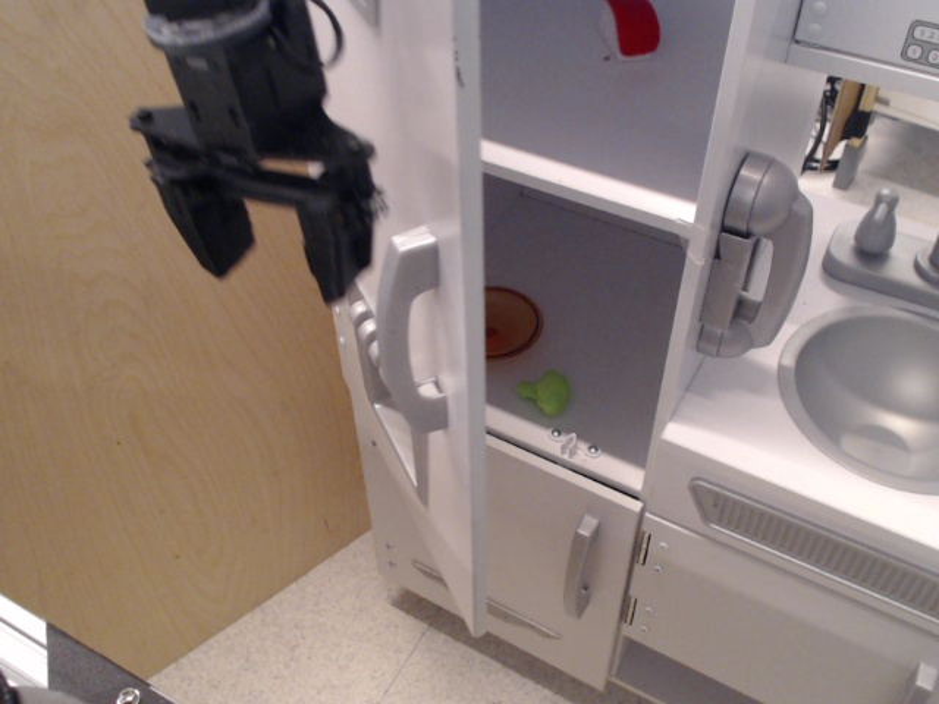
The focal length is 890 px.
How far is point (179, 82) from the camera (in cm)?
29.7
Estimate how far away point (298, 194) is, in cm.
32.2
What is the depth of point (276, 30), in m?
0.299
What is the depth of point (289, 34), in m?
0.306
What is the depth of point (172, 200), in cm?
33.9
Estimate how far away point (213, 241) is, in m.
0.357
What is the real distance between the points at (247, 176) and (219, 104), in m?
0.038
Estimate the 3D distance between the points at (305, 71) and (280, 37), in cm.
1.9
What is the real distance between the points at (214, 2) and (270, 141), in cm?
5.2
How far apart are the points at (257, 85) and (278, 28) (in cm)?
2.1
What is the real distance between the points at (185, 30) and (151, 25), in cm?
1.3
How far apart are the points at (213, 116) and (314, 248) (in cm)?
5.6
